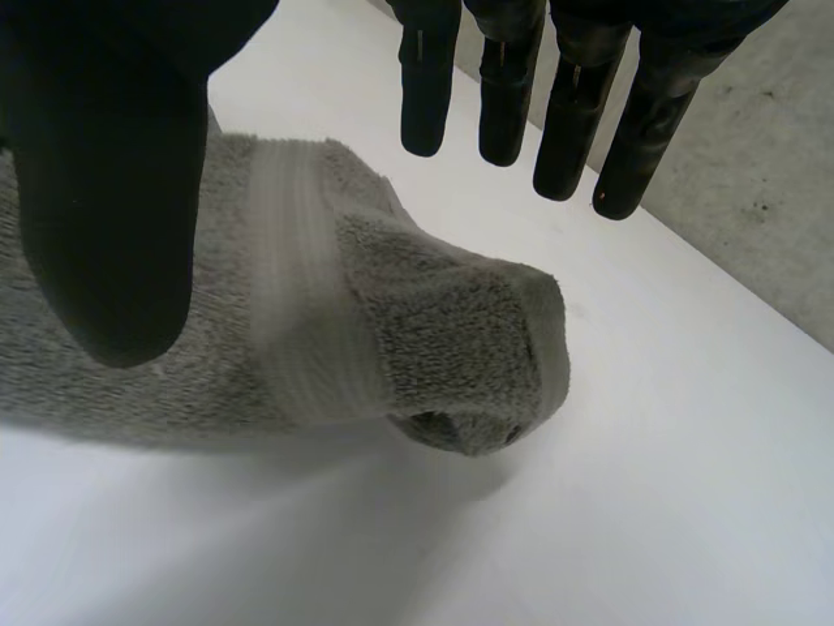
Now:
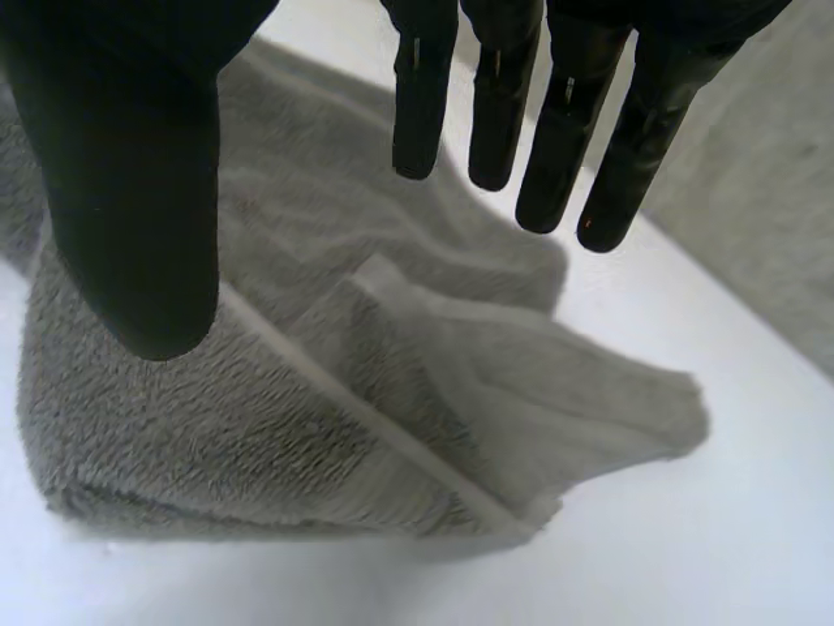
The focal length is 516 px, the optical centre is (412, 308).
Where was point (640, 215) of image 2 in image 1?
[586, 163]
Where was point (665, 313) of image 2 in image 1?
[615, 240]
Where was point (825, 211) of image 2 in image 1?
[748, 145]
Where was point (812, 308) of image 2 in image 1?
[742, 235]
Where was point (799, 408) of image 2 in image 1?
[735, 318]
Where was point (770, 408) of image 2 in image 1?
[711, 316]
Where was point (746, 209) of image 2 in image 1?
[680, 149]
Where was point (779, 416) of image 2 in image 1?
[719, 322]
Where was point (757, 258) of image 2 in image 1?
[693, 194]
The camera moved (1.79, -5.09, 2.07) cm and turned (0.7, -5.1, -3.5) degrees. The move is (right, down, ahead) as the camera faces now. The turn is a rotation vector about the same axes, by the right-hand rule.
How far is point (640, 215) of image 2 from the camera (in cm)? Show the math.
In image 1: (586, 163)
Lens distortion: small
With the camera's turn undone = (586, 163) rotated by (-0.7, 5.1, 3.5) degrees = (647, 177)
Shift in y = 177 - 215 = -38 px
Pixels from centre = 177 - 308 = -131 px
Depth = (focal length × move down - pixels from centre × move ahead) / shift = (516 × (-5.09) - (-131) × 2.07) / (-38) = (-2626.44 - (-271.17)) / (-38) = -2355.27 / (-38) = 62.0 cm
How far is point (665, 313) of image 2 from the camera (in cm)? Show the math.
In image 1: (615, 240)
Lens distortion: small
With the camera's turn undone = (615, 240) rotated by (-0.7, 5.1, 3.5) degrees = (674, 258)
Shift in y = 258 - 313 = -55 px
Pixels from centre = 258 - 308 = -50 px
Depth = (focal length × move down - pixels from centre × move ahead) / shift = (516 × (-5.09) - (-50) × 2.07) / (-55) = (-2626.44 - (-103.5)) / (-55) = -2522.94 / (-55) = 45.9 cm
